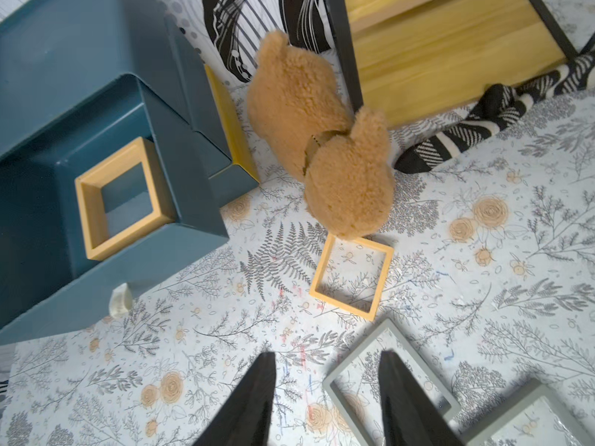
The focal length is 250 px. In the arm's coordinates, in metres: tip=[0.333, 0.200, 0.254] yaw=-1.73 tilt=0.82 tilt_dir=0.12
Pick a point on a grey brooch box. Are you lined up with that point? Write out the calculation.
Grey brooch box: at (359, 353)
Going straight down, the gripper lands at: (379, 328)
Gap right in the picture ~ -0.026 m
Gap up in the picture ~ -0.027 m
Picture right, in the arm's axes = (cos(yaw), sin(yaw)) = (cos(-1.73), sin(-1.73)) = (-0.159, -0.987)
Picture up, in the arm's axes = (-sin(yaw), cos(yaw)) = (0.987, -0.159)
Move = gap right * picture right + gap up * picture up = -0.026 * (-0.159, -0.987) + (-0.027) * (0.987, -0.159) = (-0.023, 0.030) m
Goal = tip + move = (0.333, 0.200) + (-0.023, 0.030) = (0.310, 0.230) m
Length of the move = sqrt((-0.023)**2 + 0.030**2) = 0.038 m
Lined up (within 0.02 m)? 0.038 >= 0.02, so no
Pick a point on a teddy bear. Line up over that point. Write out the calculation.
Teddy bear: at (321, 135)
Going straight down, the gripper lands at: (379, 328)
Gap right in the picture ~ -0.048 m
Gap up in the picture ~ 0.201 m
Picture right, in the arm's axes = (cos(yaw), sin(yaw)) = (cos(-1.73), sin(-1.73)) = (-0.159, -0.987)
Picture up, in the arm's axes = (-sin(yaw), cos(yaw)) = (0.987, -0.159)
Move = gap right * picture right + gap up * picture up = -0.048 * (-0.159, -0.987) + 0.201 * (0.987, -0.159) = (0.206, 0.015) m
Goal = tip + move = (0.333, 0.200) + (0.206, 0.015) = (0.539, 0.215) m
Length of the move = sqrt(0.206**2 + 0.015**2) = 0.207 m
Lined up before moving (within 0.02 m)? 0.207 >= 0.02, so no
